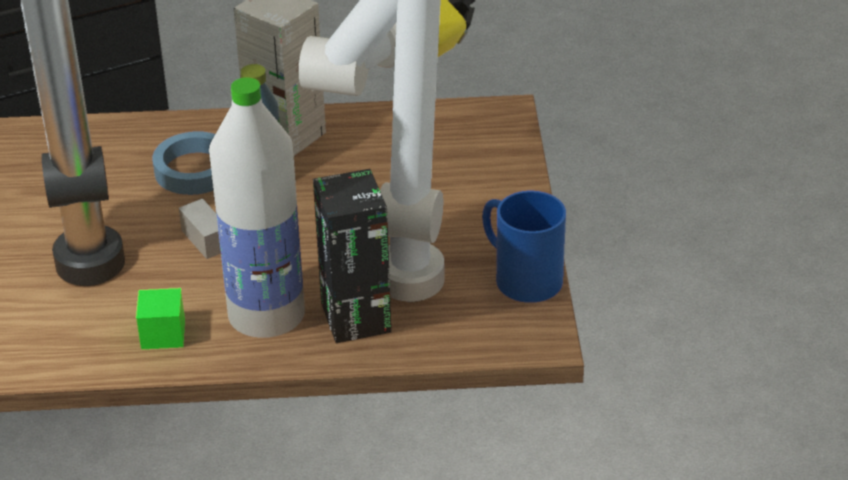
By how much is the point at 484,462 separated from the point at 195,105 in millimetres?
1236

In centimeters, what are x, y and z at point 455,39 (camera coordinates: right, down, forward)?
(3.7, -23.4, 207.2)

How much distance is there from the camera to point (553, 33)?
13.362ft

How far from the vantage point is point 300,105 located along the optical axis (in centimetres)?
222.8

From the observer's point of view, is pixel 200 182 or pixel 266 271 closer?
pixel 266 271

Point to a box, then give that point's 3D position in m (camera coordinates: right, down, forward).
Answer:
[278,53], at (-0.177, -0.227, 2.160)

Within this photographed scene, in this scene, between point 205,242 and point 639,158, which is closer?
point 205,242

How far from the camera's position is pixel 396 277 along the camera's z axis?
2.018 m

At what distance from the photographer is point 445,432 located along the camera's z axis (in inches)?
121.22

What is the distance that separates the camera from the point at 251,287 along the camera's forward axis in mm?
1948

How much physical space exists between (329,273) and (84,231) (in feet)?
1.010

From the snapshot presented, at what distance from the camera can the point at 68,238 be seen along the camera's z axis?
204.7 cm

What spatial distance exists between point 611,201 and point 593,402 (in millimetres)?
584

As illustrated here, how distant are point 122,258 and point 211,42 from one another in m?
2.043

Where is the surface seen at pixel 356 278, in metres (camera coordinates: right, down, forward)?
(-0.074, 0.042, 1.932)

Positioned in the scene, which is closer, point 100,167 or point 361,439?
point 100,167

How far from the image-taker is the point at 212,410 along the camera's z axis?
3.130 m

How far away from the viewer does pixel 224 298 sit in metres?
2.047
